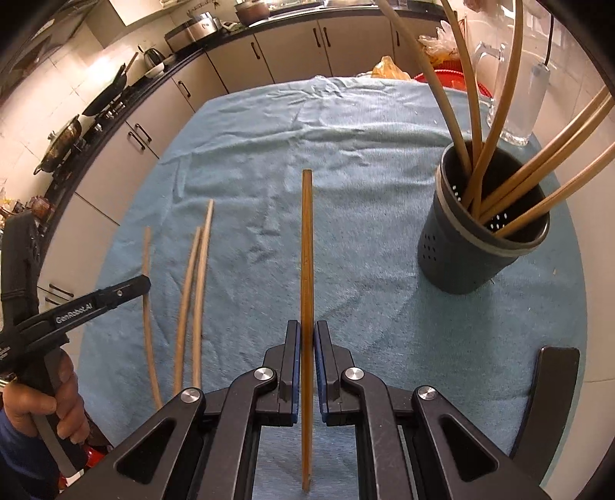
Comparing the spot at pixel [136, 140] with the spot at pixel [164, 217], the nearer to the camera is the spot at pixel [164, 217].
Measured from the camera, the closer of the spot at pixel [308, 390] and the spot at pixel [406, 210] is the spot at pixel [308, 390].
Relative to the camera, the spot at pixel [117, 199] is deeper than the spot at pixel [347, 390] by 69 cm.
